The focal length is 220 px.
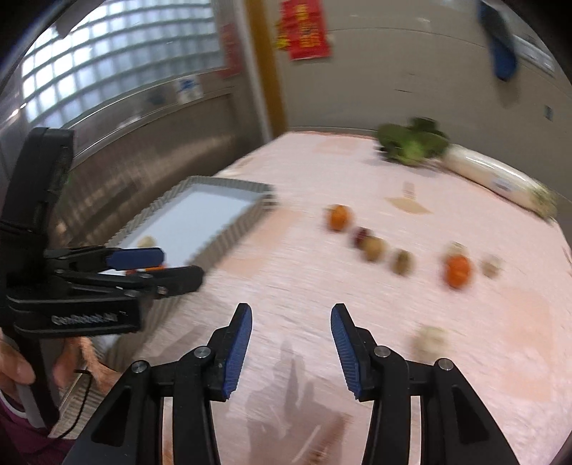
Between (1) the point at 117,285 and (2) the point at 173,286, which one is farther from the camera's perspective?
(2) the point at 173,286

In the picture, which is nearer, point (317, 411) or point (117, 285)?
point (117, 285)

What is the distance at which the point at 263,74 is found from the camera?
24.14 inches

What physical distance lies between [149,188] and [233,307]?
463 millimetres

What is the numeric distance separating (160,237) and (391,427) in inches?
15.52

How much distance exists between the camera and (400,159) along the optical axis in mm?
396

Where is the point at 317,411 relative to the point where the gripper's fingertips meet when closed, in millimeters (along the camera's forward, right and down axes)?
(9, 22, 85)

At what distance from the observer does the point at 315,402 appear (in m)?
0.143

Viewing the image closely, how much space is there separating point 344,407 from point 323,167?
420 mm

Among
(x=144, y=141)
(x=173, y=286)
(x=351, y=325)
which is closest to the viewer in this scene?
(x=351, y=325)

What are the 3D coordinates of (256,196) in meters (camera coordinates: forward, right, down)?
(0.346, -0.051, -0.094)

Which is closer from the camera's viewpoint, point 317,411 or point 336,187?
point 317,411

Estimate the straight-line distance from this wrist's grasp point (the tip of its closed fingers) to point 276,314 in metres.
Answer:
0.083

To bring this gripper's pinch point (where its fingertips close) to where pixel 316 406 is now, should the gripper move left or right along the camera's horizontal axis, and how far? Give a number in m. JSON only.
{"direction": "right", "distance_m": 0.022}

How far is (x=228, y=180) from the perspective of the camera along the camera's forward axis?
0.365m

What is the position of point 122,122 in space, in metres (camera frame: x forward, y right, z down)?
(0.336, -0.389, -0.310)

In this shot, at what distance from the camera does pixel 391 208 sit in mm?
301

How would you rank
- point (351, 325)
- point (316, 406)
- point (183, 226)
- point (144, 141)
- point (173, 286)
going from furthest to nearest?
point (144, 141) → point (183, 226) → point (316, 406) → point (173, 286) → point (351, 325)

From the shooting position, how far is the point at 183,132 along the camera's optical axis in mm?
506

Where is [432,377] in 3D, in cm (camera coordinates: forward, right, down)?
(6.0, 5.5, 4.7)

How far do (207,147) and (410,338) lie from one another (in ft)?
2.272

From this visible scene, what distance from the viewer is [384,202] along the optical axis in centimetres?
31.3

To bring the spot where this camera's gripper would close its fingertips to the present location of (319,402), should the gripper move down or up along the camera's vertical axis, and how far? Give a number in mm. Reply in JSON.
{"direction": "down", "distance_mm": 79}

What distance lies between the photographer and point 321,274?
9.23 inches

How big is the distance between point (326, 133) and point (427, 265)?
563 millimetres

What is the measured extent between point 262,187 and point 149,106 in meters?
0.412

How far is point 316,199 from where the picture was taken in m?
0.341
